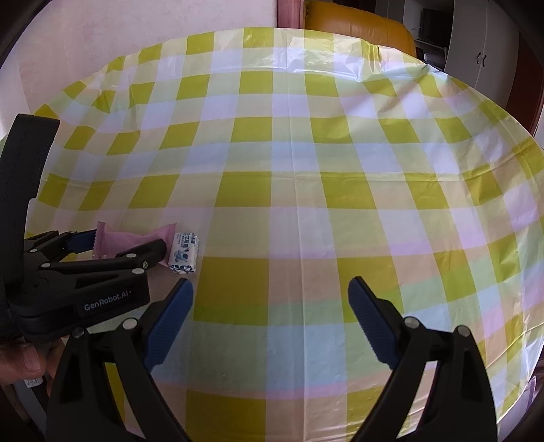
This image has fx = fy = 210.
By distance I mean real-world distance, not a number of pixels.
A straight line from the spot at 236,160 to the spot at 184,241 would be 0.130 meters long.
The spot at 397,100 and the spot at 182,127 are 0.366 meters apart.
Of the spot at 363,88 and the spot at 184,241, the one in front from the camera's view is the spot at 184,241.
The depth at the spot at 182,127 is 0.287 meters.
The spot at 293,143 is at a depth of 0.264 meters.
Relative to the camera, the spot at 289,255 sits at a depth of 0.174 meters.
